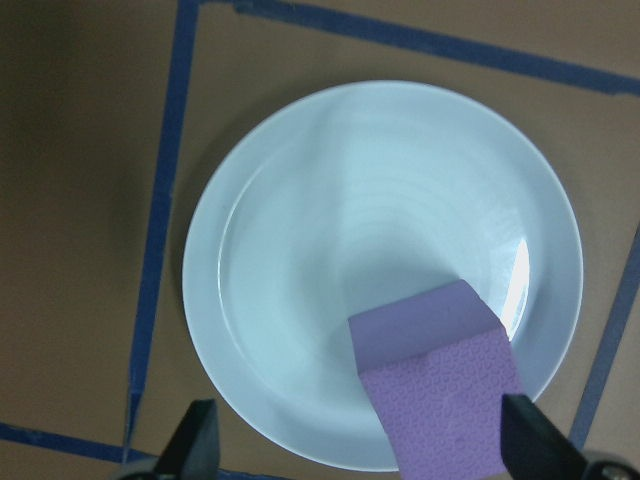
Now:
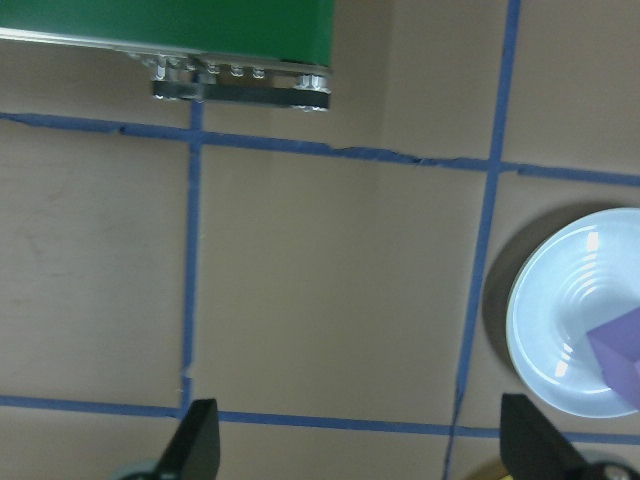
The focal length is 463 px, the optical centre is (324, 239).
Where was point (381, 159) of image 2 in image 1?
out of view
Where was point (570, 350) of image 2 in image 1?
[324, 342]
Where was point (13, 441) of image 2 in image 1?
out of view
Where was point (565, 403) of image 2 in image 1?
[302, 433]
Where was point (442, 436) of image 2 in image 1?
[108, 460]
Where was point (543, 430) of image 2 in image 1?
on the gripper
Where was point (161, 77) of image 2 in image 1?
out of view
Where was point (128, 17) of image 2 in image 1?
out of view
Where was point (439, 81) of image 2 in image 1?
out of view
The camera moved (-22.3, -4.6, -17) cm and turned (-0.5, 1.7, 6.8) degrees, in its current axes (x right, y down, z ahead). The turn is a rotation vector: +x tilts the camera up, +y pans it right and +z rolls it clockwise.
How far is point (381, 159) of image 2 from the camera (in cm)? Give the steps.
Match in image 1: out of view, so can't triangulate
Estimated depth ≈ 37.8 cm
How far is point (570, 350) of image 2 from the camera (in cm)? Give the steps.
Match in image 1: (324, 342)
Lens distortion: small
Corrected for the turn = (324, 342) rotated by (0.5, -1.7, -6.8) degrees = (322, 338)
Parallax in x = 322 - 570 = -248 px
Pixels from centre = 322 - 324 = -2 px
Depth = (focal length × move right - pixels from centre × move ahead) / parallax = (463 × (-22.3) - (-2) × (-17)) / (-248) = (-10324.9 - 34) / (-248) = -10358.9 / (-248) = 41.8 cm
